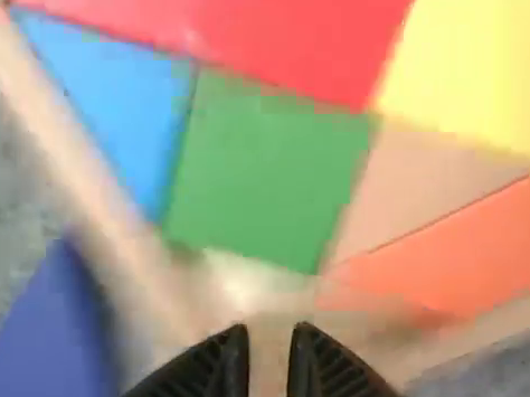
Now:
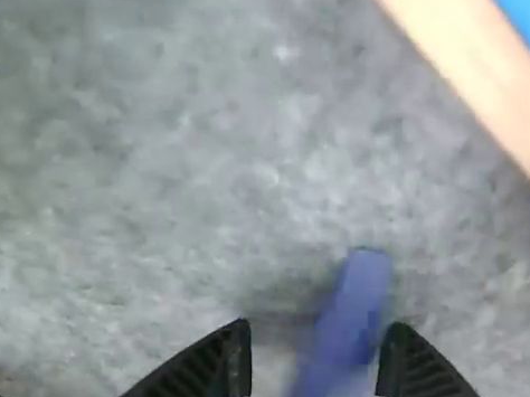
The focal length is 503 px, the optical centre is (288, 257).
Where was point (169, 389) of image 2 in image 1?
on the gripper
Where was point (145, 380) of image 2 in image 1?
on the gripper
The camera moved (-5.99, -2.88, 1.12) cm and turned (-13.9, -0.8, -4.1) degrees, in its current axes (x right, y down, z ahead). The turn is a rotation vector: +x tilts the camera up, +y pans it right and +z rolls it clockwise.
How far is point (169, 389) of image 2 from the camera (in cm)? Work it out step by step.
In image 1: it moves with the camera, so can't triangulate
Depth by eye ~ 9.9 cm
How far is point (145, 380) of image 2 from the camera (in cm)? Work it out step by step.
In image 1: it moves with the camera, so can't triangulate
Depth by eye ~ 10.0 cm
